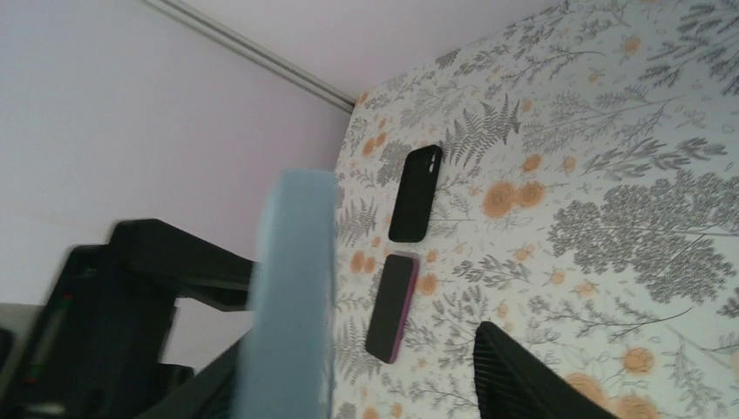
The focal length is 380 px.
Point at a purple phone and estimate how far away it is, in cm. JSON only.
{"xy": [401, 265], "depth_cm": 54.2}
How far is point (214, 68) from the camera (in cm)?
76.2
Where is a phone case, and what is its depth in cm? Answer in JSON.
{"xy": [411, 213], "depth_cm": 56.6}
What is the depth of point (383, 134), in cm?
72.7
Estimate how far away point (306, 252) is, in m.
0.08
